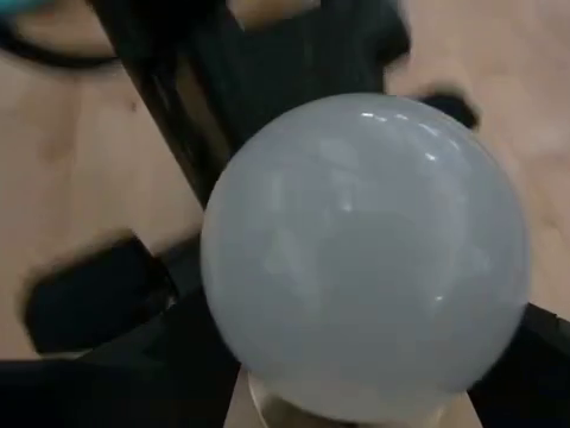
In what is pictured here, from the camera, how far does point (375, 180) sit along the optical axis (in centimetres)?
6.5

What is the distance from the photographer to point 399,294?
2.44 inches

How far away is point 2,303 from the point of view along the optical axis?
21.4 cm

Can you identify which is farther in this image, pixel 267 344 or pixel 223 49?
pixel 223 49

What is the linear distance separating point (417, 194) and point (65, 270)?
0.11 meters

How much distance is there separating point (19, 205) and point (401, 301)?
261 mm

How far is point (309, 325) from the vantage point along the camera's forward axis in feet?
0.21

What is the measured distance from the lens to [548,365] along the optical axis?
6.3 centimetres

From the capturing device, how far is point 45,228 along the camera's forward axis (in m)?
0.24

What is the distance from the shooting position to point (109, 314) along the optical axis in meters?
0.12

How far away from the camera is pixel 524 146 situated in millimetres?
270

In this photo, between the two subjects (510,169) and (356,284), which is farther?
(510,169)

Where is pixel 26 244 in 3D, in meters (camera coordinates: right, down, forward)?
(-0.151, 0.018, 0.233)

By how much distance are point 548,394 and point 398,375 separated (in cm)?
2.6

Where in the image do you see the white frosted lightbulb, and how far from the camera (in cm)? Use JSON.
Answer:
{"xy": [367, 249], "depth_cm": 6.3}

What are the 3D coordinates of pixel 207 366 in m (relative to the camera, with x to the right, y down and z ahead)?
(-0.016, 0.031, 0.079)

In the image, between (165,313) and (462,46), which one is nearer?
(165,313)

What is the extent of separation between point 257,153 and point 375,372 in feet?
0.14
